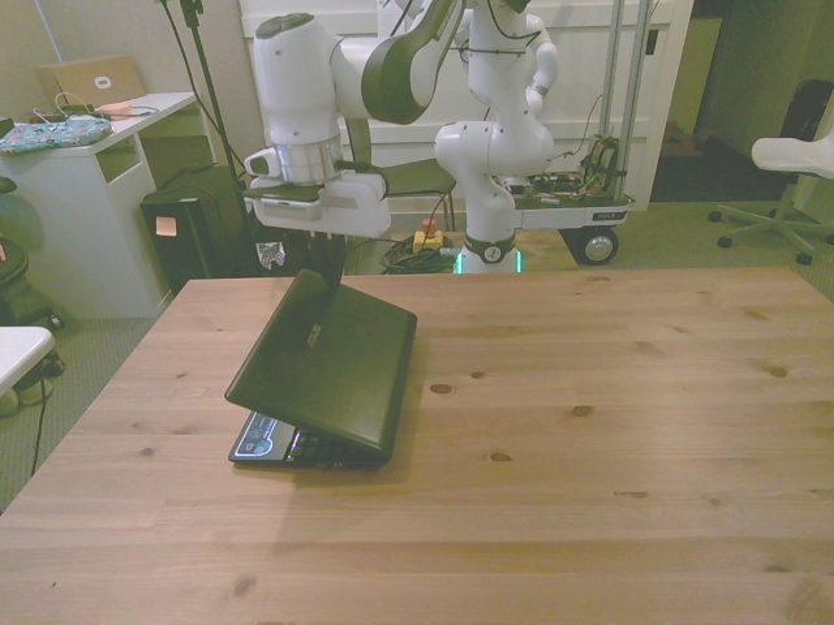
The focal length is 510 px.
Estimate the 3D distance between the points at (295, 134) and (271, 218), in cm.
15.2
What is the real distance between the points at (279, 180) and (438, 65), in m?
0.251
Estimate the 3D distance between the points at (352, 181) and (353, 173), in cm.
1.4
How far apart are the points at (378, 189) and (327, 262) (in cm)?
14.7
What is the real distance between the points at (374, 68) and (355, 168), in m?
0.117
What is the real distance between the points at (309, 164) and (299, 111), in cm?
6.2
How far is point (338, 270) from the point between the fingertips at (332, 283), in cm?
2.6
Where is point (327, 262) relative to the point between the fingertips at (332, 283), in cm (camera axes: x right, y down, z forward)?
-0.2, -2.8, -3.5
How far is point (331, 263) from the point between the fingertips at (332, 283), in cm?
4.5
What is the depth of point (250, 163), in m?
0.665
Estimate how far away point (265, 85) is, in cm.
58.3
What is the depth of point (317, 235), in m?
0.716
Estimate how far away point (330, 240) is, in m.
0.712
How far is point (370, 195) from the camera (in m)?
0.640
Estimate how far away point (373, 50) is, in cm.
60.0
